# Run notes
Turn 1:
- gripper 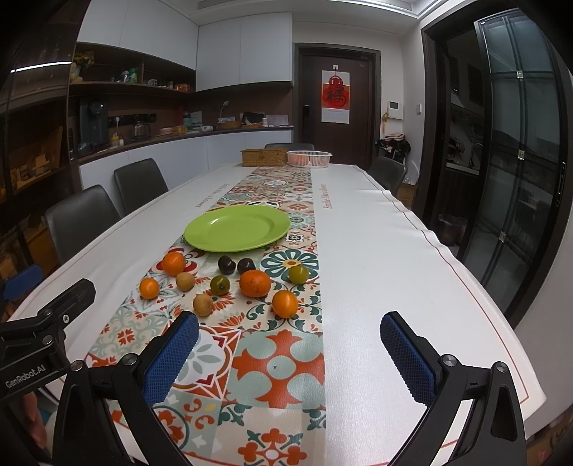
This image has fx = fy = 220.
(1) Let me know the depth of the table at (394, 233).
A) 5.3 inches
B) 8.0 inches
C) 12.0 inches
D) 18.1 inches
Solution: D) 18.1 inches
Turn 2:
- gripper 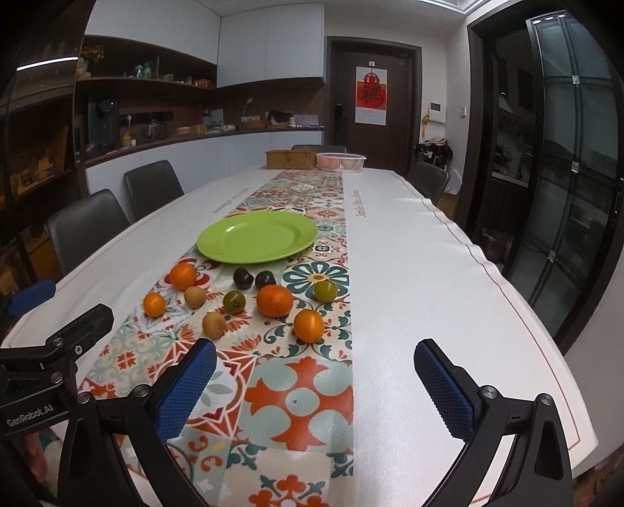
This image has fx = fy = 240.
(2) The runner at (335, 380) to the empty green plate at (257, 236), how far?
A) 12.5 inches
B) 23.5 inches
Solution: A) 12.5 inches
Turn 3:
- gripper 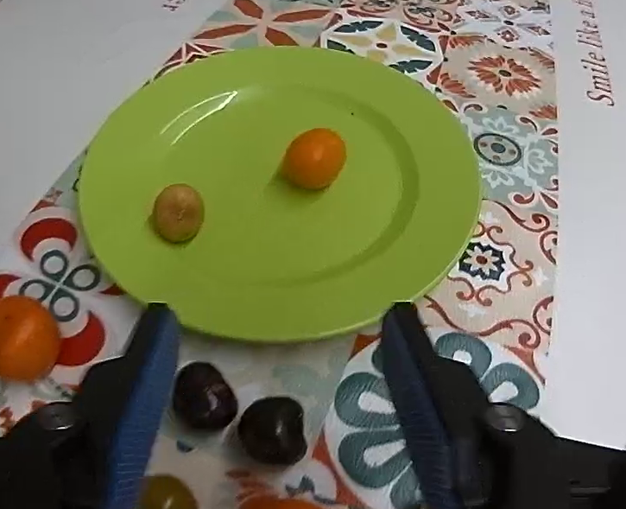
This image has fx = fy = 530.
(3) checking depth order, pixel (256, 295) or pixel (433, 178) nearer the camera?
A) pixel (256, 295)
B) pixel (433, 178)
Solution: A) pixel (256, 295)
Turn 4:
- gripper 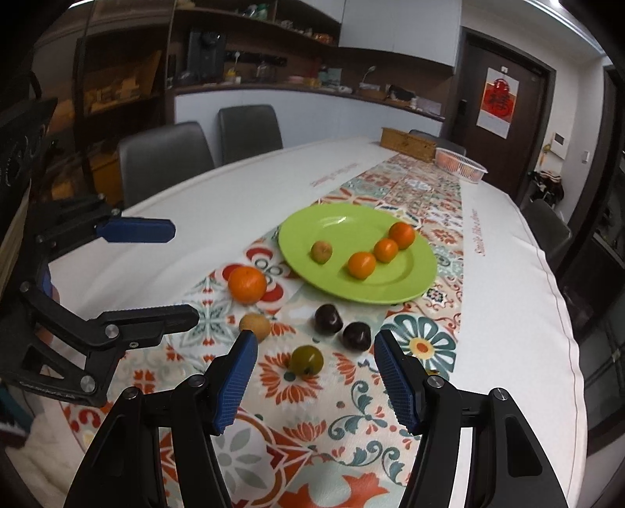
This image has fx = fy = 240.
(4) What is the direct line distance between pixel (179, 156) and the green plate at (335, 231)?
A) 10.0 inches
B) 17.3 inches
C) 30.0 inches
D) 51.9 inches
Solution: C) 30.0 inches
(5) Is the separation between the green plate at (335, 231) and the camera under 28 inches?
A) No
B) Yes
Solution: B) Yes
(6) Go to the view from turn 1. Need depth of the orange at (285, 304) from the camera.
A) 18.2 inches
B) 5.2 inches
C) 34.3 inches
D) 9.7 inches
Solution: D) 9.7 inches
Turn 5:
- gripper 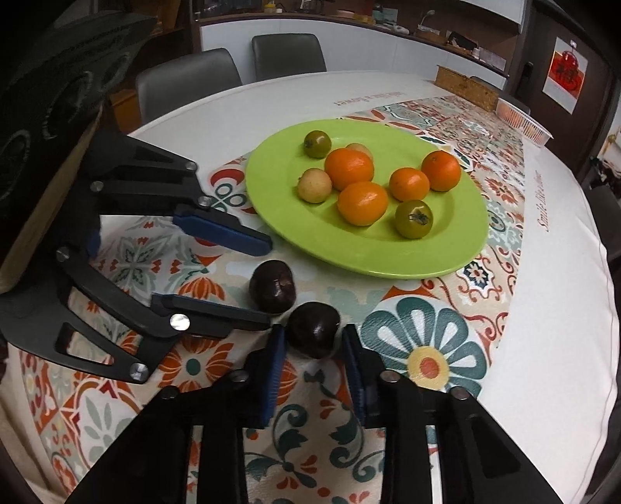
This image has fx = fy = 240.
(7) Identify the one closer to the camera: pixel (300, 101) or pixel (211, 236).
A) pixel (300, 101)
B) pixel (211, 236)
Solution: B) pixel (211, 236)
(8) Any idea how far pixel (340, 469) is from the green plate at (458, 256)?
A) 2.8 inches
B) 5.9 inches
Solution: B) 5.9 inches
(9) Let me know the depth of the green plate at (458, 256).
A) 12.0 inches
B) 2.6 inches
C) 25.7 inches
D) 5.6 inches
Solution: D) 5.6 inches
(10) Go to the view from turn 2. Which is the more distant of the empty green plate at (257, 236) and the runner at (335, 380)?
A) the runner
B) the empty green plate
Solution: B) the empty green plate
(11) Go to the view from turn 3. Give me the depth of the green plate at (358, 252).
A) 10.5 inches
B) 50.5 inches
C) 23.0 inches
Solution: A) 10.5 inches
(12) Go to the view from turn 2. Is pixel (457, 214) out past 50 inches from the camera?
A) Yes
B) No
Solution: A) Yes
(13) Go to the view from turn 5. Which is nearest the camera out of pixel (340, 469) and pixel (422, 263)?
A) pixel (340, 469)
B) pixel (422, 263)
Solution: A) pixel (340, 469)
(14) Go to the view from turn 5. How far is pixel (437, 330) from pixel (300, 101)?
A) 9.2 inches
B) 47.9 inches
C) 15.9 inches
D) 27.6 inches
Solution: C) 15.9 inches
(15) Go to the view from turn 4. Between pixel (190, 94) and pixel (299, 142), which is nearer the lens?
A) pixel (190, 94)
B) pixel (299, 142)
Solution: A) pixel (190, 94)
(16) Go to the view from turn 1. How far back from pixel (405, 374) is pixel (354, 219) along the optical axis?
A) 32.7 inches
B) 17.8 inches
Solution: B) 17.8 inches
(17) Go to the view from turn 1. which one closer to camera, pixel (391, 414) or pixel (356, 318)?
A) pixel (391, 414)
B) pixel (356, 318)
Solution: A) pixel (391, 414)
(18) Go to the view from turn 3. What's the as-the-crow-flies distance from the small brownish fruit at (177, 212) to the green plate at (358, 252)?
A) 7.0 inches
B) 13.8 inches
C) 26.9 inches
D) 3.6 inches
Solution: D) 3.6 inches
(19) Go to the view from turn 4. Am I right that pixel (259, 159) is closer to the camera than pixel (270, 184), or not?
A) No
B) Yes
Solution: A) No
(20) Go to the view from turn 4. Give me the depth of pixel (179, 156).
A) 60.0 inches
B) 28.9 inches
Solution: B) 28.9 inches
